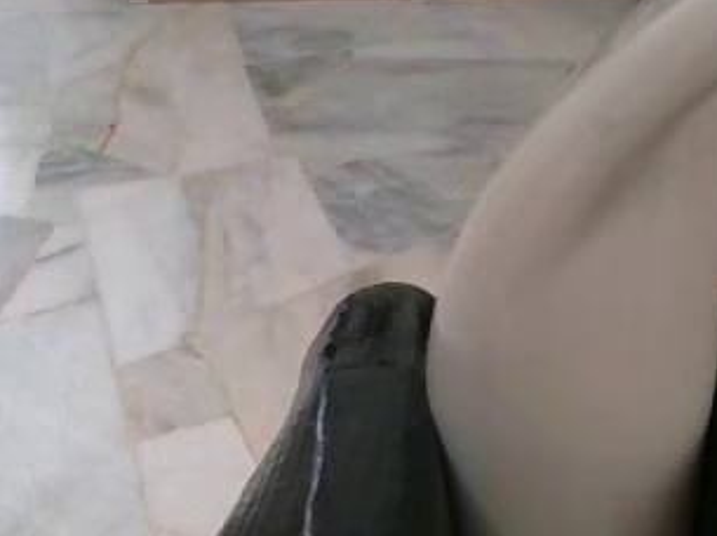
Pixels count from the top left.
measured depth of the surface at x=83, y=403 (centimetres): 105.1
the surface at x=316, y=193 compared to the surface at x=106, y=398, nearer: surface at x=106, y=398
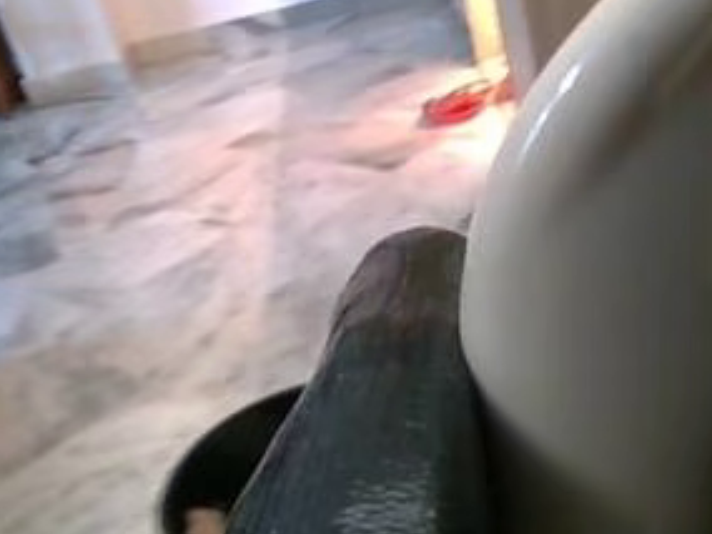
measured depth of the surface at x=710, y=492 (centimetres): 6.8
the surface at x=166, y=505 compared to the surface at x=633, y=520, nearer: surface at x=633, y=520
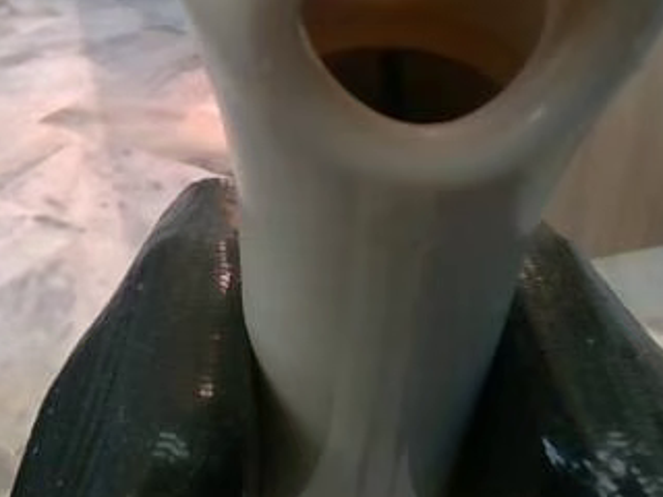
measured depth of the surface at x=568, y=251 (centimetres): 8.1
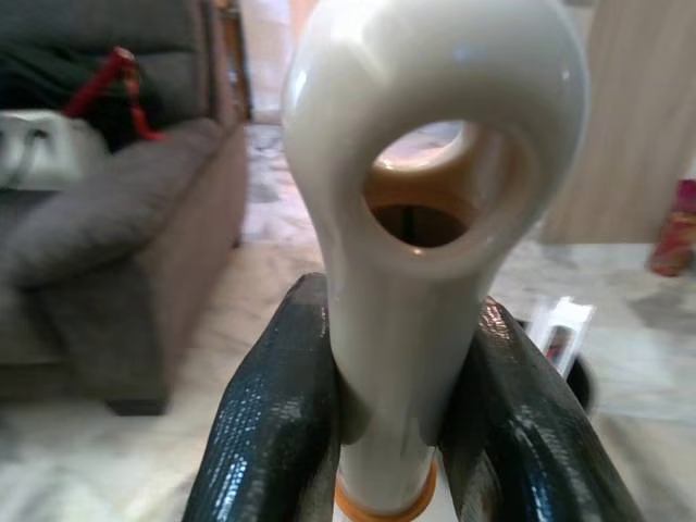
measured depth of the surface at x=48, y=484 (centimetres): 87.7
